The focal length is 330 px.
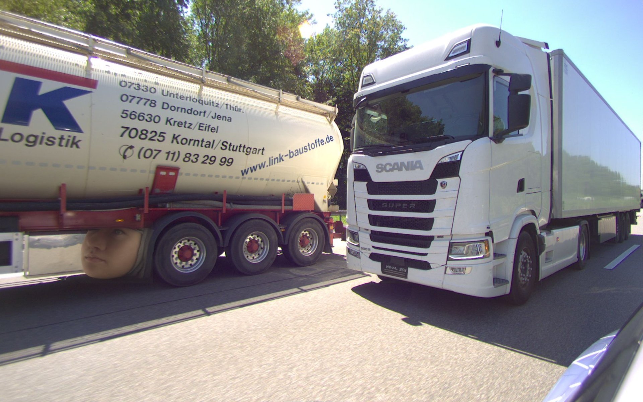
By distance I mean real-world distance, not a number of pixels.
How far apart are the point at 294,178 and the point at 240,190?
1230 millimetres

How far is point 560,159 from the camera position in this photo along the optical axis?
597 cm

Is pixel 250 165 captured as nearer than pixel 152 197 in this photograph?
No

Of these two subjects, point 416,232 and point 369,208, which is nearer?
point 416,232

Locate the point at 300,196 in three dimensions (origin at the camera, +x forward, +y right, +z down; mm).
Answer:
(7176, -364, -24)

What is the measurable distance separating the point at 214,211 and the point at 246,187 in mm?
985

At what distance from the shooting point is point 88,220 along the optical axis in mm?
5150

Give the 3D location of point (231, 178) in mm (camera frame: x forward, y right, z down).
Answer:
(6383, -1646, -338)

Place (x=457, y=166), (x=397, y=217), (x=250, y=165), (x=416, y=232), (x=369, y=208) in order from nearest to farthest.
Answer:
(x=457, y=166) → (x=416, y=232) → (x=397, y=217) → (x=369, y=208) → (x=250, y=165)

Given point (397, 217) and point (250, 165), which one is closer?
point (397, 217)

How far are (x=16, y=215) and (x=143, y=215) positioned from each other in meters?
1.61

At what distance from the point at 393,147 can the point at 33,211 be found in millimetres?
5398

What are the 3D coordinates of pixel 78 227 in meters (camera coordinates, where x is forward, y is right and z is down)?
(5.01, -3.60, 0.44)

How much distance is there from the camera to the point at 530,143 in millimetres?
4820

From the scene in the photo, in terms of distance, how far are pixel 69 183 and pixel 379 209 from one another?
472 cm

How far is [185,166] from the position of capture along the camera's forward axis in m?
5.71

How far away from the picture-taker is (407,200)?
532 cm

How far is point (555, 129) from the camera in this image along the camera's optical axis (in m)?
5.64

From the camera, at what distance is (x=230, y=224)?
6.57 m

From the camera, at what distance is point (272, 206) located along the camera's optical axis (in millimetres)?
6735

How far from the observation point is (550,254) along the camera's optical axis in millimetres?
5386

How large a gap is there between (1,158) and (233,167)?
3180 mm

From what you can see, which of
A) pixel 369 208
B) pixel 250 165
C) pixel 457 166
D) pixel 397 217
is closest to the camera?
pixel 457 166
